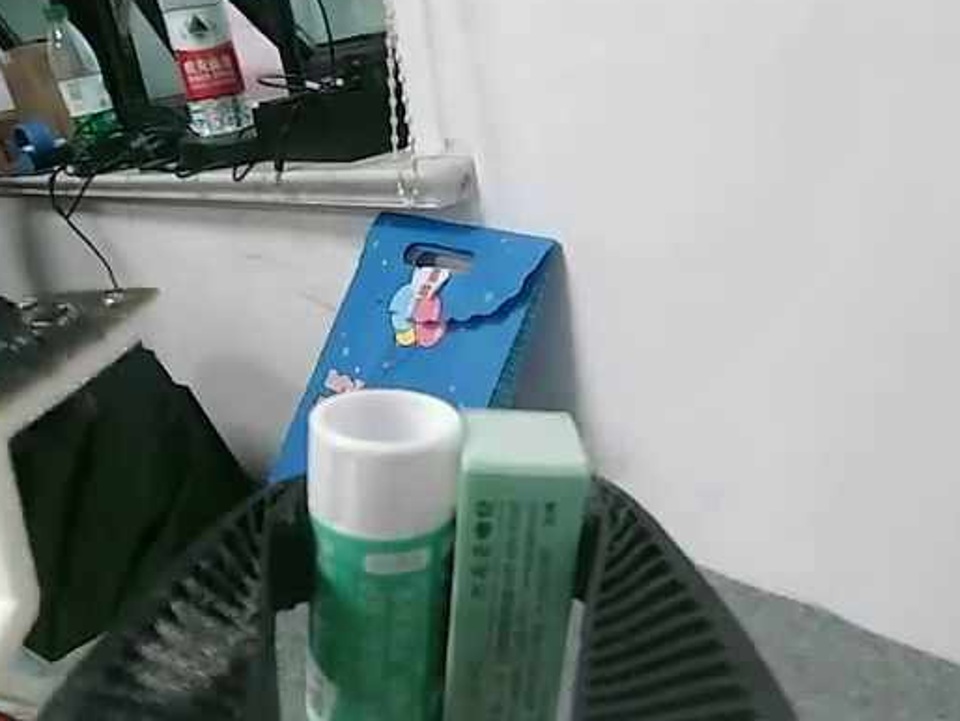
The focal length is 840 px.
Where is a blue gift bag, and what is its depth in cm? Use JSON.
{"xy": [419, 335], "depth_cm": 59.7}
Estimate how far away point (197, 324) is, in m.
1.088
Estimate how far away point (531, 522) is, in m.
0.114
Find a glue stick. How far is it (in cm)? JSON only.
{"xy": [380, 611], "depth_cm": 11.5}
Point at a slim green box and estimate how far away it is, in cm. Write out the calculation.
Pixel: (510, 596)
Edges: (452, 593), (571, 601)
Apparent span = √((571 − 452)² + (601 − 593)²) = 119 px
Physical span ≈ 1.7 cm
Distance from the camera = focal length × physical span ÷ apparent span = 840 × 1.7 ÷ 119 = 12.0 cm
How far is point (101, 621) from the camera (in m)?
0.773
